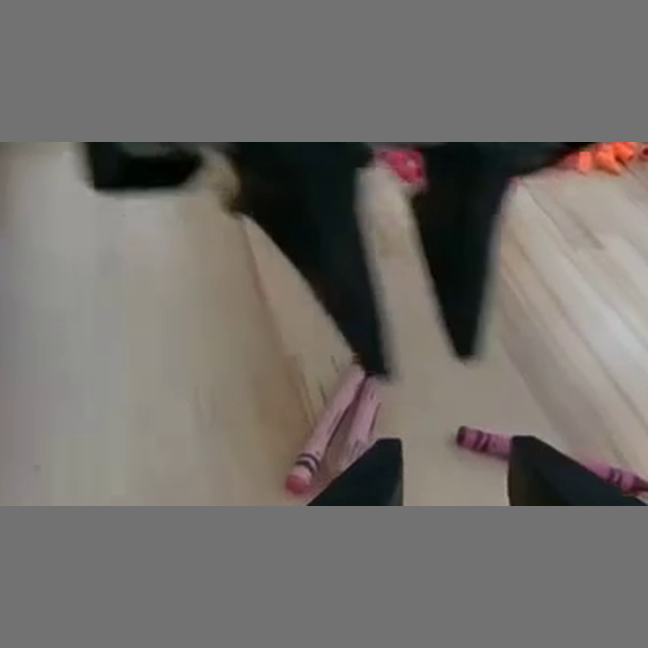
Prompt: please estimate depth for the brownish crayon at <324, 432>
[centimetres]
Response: 26.4 cm or so.

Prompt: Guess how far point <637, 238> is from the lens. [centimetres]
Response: Looks like 42.2 cm.

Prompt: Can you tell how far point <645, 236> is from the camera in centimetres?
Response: That's 42.3 cm.

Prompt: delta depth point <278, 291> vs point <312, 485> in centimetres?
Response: Point <278, 291> sits 8.1 cm further back.

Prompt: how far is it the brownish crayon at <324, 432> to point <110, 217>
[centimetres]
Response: It comes to 17.6 cm.

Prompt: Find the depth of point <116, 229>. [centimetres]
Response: 34.8 cm, roughly.

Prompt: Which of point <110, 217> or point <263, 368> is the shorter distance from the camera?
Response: Point <263, 368>, it seems.

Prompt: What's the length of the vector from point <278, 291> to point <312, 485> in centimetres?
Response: Roughly 11.5 cm.

